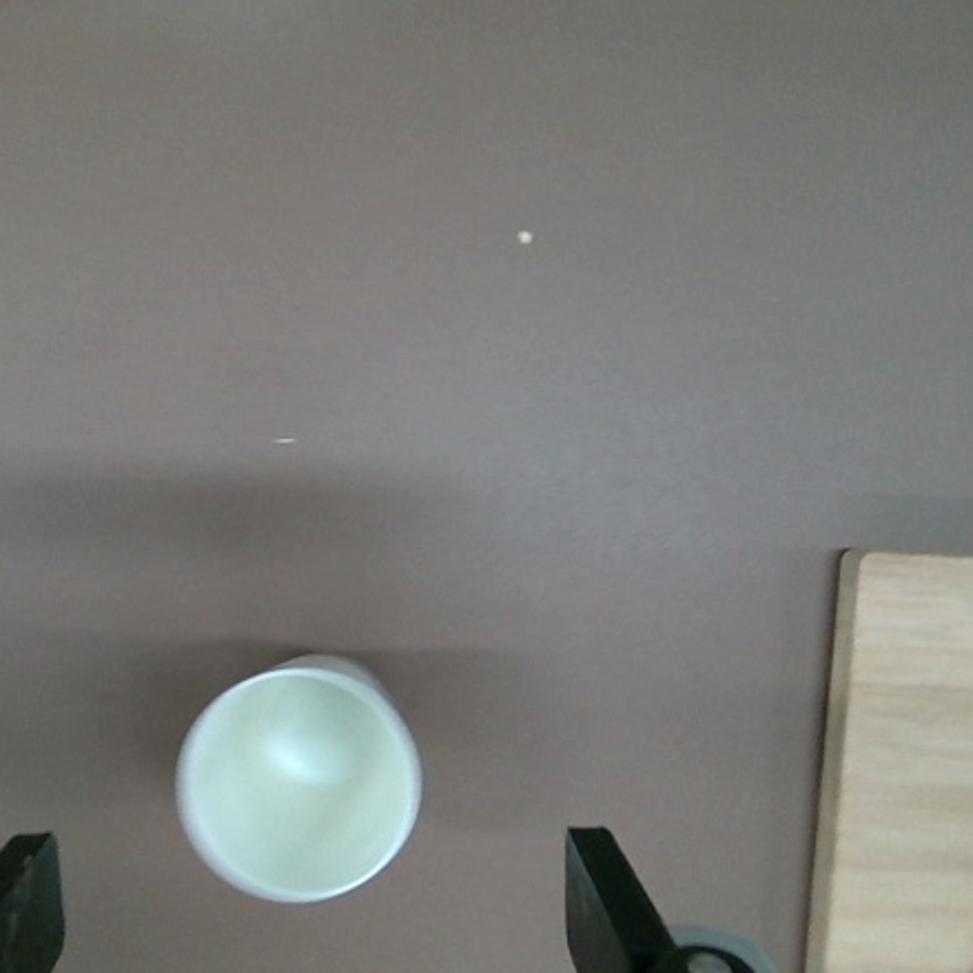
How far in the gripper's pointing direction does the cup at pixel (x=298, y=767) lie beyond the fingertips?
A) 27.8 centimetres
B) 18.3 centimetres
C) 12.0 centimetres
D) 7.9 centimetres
B)
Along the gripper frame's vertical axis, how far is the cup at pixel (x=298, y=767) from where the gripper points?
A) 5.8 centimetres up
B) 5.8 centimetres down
B)
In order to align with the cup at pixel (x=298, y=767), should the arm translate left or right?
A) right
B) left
B)
